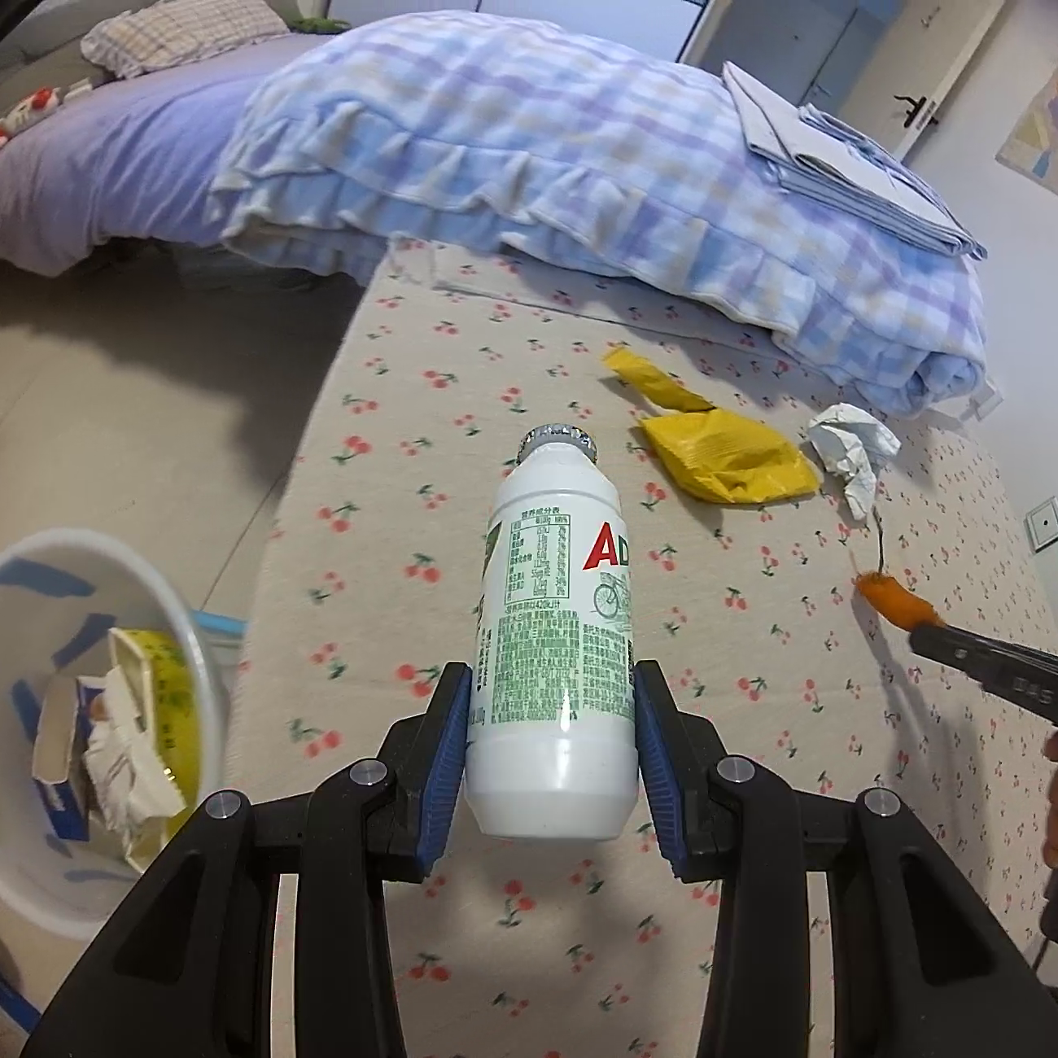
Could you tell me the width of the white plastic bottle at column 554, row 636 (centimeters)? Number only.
3.5
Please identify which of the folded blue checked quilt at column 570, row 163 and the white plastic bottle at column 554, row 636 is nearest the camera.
white plastic bottle
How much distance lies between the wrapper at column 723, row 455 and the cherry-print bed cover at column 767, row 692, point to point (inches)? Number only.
5.3
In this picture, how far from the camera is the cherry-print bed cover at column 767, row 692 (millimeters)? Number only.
226
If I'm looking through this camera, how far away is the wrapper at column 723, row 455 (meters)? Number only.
0.275
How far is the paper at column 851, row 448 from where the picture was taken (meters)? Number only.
0.308
